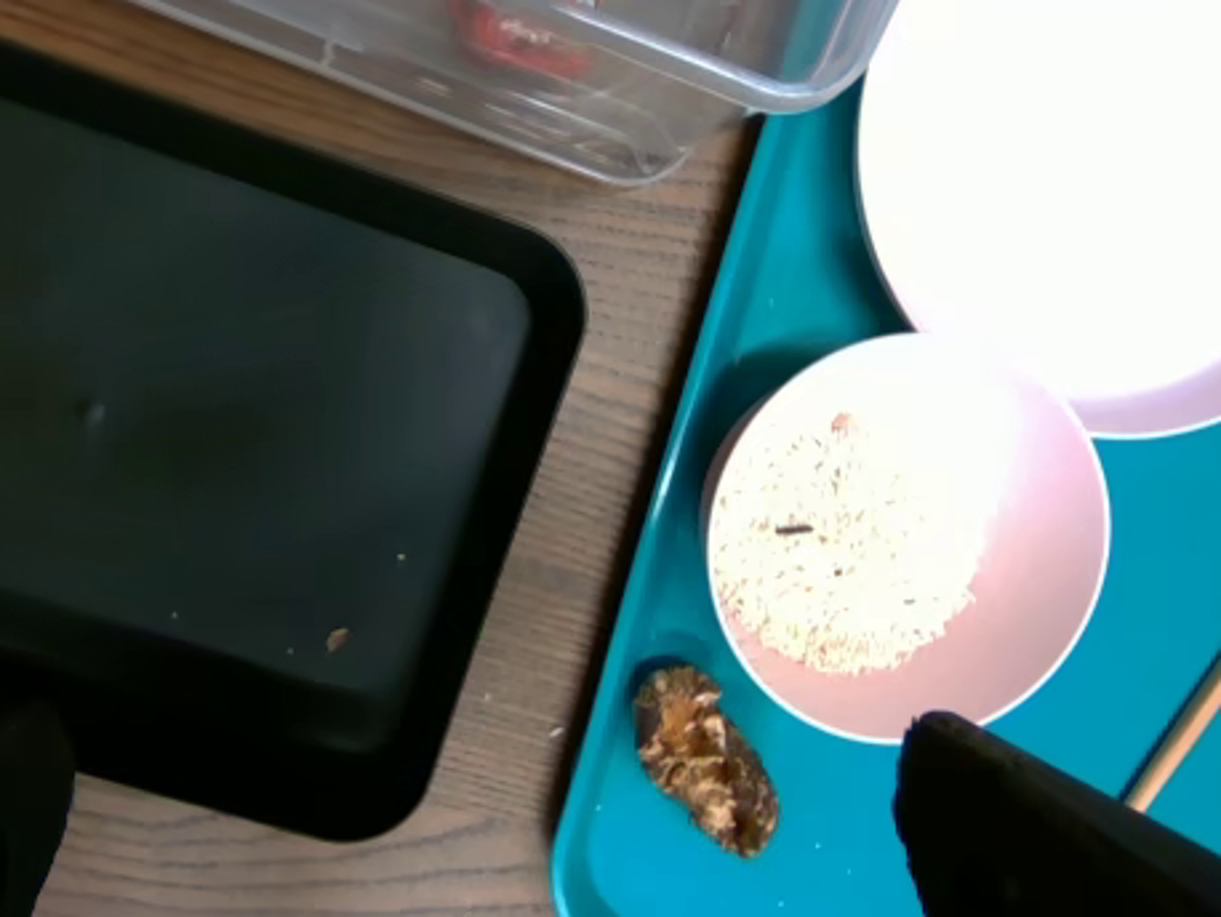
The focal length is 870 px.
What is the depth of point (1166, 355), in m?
0.291
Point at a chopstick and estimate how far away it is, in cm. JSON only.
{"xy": [1217, 694], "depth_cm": 31.0}
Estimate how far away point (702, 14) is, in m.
0.273
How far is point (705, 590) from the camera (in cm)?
29.1
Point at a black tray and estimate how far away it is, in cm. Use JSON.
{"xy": [97, 379], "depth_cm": 27.0}
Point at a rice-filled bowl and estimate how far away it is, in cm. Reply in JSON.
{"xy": [902, 489], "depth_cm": 27.7}
